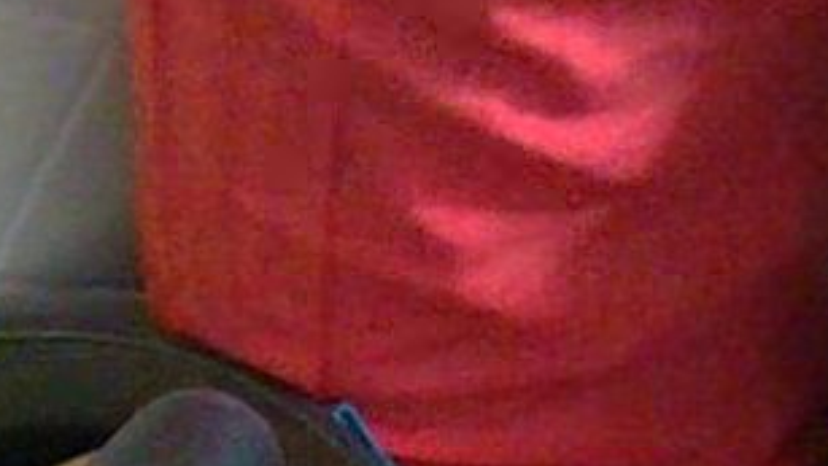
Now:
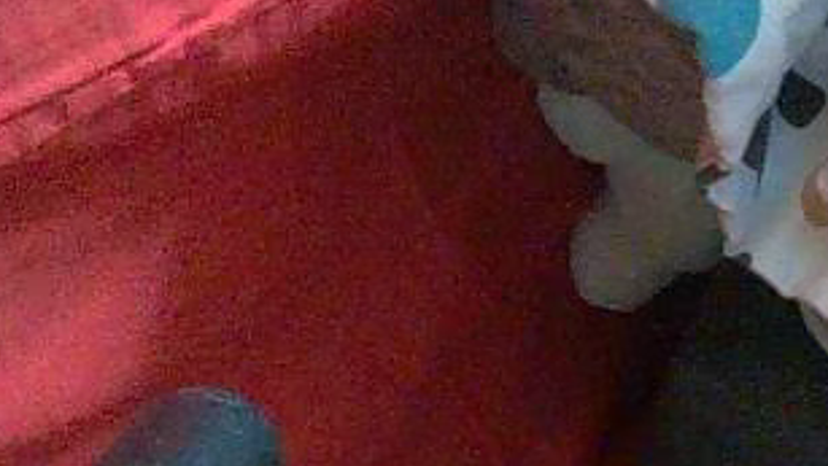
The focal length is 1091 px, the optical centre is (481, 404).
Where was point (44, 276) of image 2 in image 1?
[686, 55]
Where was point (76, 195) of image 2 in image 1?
[734, 6]
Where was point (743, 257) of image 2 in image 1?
out of view
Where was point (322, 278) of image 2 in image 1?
[766, 155]
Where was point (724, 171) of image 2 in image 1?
out of view
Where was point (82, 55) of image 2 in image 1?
out of view
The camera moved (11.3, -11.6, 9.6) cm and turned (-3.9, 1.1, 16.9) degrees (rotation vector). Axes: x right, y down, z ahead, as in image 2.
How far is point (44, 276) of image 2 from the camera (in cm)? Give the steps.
Match in image 1: (686, 55)
Lens distortion: small
With the camera's turn undone = (686, 55) rotated by (3.9, -1.1, -16.9) degrees = (546, -70)
Shift in x = 546 − 44 = 502 px
Pixels from centre = 546 − 481 = 65 px
Depth = (focal length × move right − pixels from centre × move ahead) ÷ shift = (1091 × 11.3 − 65 × 9.6) ÷ 502 = (12328.3 − 624) ÷ 502 = 11704.3 ÷ 502 = 23.3 cm
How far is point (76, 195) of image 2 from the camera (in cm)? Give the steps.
Match in image 1: (734, 6)
Lens distortion: small
With the camera's turn undone = (734, 6) rotated by (3.9, -1.1, -16.9) degrees = (579, -134)
Shift in x = 579 − 76 = 503 px
Pixels from centre = 579 − 481 = 98 px
Depth = (focal length × move right − pixels from centre × move ahead) ÷ shift = (1091 × 11.3 − 98 × 9.6) ÷ 503 = (12328.3 − 940.8) ÷ 503 = 11387.5 ÷ 503 = 22.6 cm
